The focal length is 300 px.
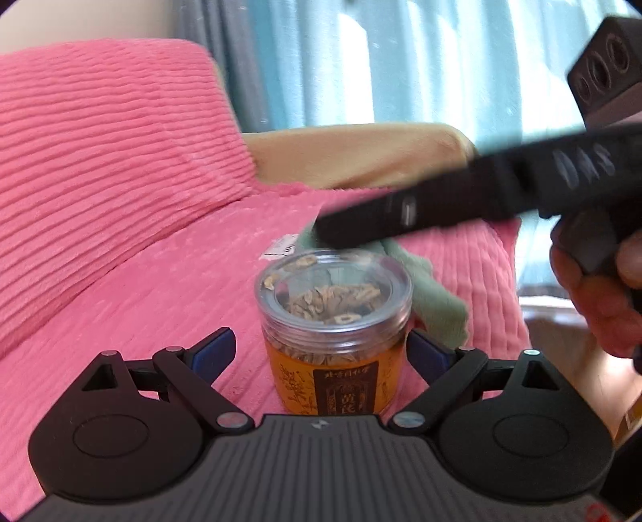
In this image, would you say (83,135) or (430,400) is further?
(83,135)

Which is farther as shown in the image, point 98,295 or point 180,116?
point 180,116

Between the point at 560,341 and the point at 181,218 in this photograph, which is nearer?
the point at 181,218

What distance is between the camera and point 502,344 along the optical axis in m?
0.221

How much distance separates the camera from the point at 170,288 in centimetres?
34.1

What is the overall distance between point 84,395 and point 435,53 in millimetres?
893

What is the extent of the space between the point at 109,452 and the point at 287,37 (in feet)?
3.128

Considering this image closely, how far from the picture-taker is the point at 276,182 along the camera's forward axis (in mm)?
768

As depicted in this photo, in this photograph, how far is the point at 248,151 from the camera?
0.738 meters

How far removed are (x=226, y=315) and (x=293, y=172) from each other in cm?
53.1

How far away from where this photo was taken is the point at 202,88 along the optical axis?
57.8cm

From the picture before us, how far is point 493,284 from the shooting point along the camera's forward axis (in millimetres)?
307

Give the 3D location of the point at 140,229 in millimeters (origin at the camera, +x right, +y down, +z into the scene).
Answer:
(-303, -57, 437)

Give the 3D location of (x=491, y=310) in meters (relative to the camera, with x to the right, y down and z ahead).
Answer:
(0.171, 0.046, 0.266)

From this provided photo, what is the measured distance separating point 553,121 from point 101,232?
104.9 cm

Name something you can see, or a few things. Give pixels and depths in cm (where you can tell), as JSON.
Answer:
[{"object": "pink sofa seat", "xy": [161, 305], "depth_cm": 30.9}, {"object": "beige armrest", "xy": [353, 157], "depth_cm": 66.7}, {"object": "clear jar", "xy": [335, 321]}, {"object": "green cloth", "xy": [433, 293]}]

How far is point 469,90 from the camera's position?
63.2 cm

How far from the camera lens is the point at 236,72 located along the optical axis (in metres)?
0.732
